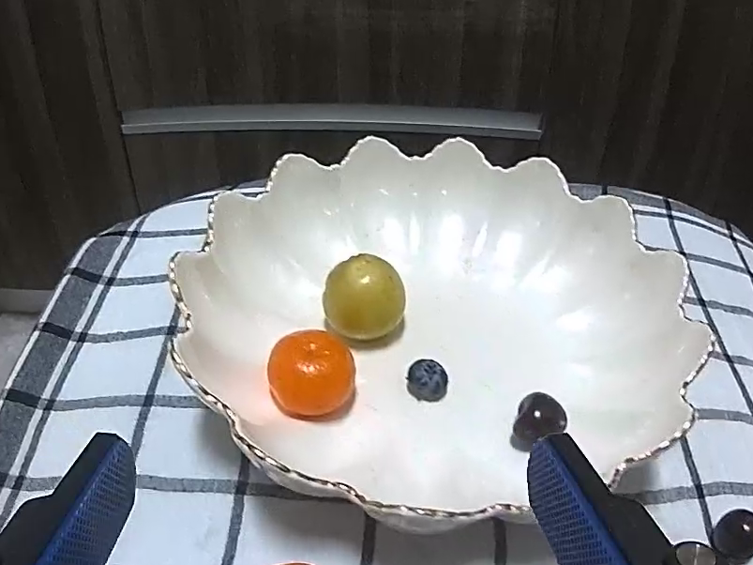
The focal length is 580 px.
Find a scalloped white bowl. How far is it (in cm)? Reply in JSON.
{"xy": [533, 284], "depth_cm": 36.5}
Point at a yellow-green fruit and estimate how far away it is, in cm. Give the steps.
Position in the image: (366, 293)
Edges: (363, 253), (363, 340)
Size in the image = 340 - 253 = 87 px
Physical size ~ 4.8 cm
Distance = focal length * physical size / size in the image = 580 * 4.8 / 87 = 32.0 cm
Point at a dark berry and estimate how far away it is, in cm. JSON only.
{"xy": [423, 377], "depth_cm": 29.4}
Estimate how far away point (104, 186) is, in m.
0.836
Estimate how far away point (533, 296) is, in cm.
36.0
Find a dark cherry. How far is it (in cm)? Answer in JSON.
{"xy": [741, 530], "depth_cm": 20.5}
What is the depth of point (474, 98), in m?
0.705
